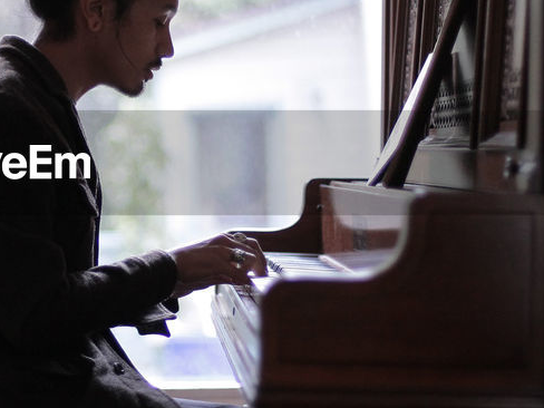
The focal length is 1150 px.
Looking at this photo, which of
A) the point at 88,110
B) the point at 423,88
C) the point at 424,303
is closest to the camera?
the point at 424,303

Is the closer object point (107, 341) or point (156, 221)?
point (107, 341)

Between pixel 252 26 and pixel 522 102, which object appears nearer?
pixel 522 102

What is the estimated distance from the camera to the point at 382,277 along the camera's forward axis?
1255 mm

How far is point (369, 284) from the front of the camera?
1.25 meters

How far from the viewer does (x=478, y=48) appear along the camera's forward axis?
152 centimetres

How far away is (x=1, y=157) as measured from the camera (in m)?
1.49

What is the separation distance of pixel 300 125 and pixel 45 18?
3.18 feet

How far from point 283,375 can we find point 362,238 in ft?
1.84

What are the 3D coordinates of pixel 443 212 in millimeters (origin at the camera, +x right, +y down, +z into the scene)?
(181, 8, 1259)

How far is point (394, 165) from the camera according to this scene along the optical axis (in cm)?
173

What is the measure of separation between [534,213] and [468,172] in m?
0.28

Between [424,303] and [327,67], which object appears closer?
[424,303]

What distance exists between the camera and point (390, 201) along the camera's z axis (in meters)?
1.60

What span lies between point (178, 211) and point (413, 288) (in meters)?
1.42

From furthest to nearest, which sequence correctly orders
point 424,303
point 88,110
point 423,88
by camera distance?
1. point 88,110
2. point 423,88
3. point 424,303

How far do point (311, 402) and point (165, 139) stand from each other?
1457mm

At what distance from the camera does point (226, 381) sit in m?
2.58

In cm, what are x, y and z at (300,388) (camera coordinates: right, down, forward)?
(3, 20, 124)

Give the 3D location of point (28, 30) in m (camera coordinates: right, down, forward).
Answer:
(-0.56, -0.40, 2.58)

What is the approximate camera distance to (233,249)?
169cm

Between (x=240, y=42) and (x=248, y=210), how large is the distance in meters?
0.38

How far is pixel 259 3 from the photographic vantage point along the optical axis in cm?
261
